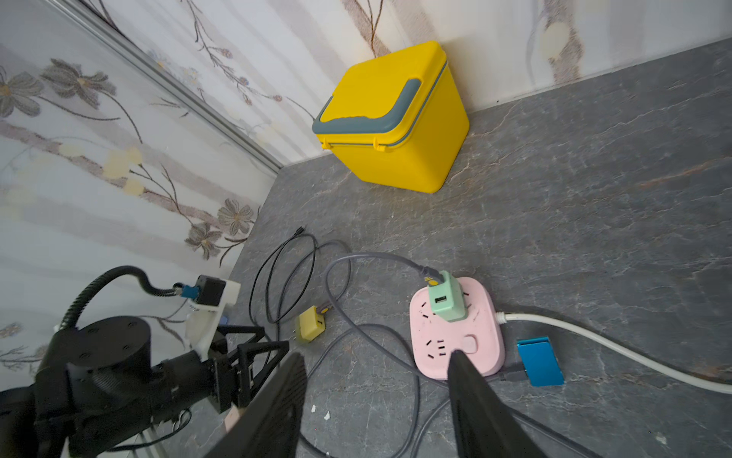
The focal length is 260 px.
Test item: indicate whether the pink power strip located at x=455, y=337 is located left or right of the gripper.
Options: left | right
right
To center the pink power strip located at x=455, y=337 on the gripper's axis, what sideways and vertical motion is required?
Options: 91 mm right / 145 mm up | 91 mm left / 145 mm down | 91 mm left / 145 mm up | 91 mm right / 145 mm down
91 mm right / 145 mm down
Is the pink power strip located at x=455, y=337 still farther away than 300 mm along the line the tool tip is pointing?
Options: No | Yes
No
